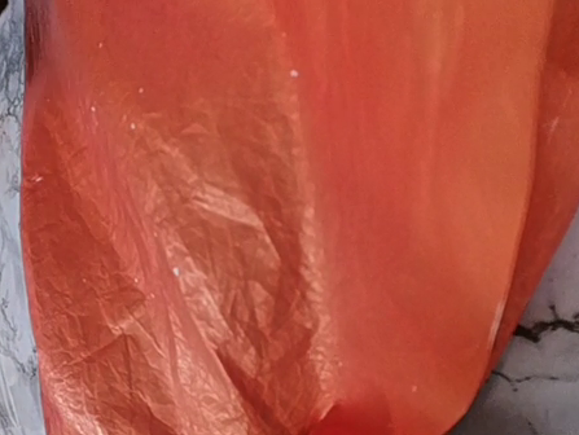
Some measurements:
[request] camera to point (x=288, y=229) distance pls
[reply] 9 centimeters
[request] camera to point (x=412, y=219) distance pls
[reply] 7 centimeters
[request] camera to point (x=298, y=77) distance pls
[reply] 9 centimeters
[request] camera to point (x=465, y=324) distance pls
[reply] 7 centimeters
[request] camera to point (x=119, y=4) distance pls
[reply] 13 centimeters
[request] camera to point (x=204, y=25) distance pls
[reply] 10 centimeters
